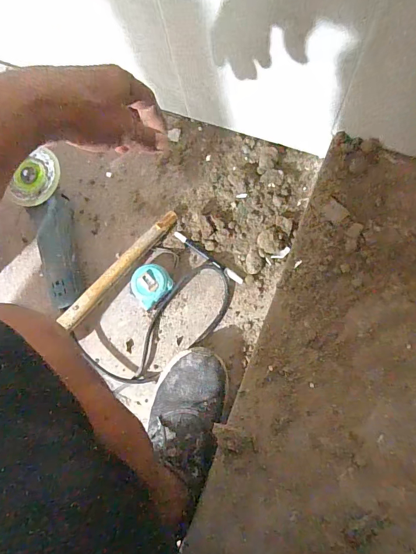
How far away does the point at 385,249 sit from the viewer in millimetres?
512

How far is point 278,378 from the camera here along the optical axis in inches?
20.00

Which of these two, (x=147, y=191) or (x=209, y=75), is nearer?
(x=209, y=75)

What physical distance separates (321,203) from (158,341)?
1.127ft

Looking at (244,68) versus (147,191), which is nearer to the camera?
(244,68)

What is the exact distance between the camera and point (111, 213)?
0.669 metres

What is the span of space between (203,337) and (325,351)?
204mm

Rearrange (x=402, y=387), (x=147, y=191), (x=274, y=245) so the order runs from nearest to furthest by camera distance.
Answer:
(x=402, y=387) → (x=274, y=245) → (x=147, y=191)

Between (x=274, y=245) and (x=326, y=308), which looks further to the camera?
(x=274, y=245)

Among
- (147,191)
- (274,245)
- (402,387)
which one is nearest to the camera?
(402,387)

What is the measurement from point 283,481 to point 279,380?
131 millimetres

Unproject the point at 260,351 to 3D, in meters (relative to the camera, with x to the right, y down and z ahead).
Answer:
(0.075, 0.106, 0.519)

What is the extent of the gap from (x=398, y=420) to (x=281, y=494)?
184 millimetres

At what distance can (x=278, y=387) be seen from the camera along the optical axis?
0.506 metres

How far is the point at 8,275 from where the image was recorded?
68.0 centimetres

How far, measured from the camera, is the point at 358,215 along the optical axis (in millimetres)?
521

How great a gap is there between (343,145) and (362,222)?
0.118 m

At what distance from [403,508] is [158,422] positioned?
0.349 meters

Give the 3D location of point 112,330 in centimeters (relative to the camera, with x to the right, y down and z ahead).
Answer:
(-16.6, 9.4, 63.6)

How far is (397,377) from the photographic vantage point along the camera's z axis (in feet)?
1.612

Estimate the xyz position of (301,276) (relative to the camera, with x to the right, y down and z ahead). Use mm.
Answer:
(133, 0, 521)

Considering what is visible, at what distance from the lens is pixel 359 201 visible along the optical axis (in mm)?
525

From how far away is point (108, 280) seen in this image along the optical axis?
61.1cm
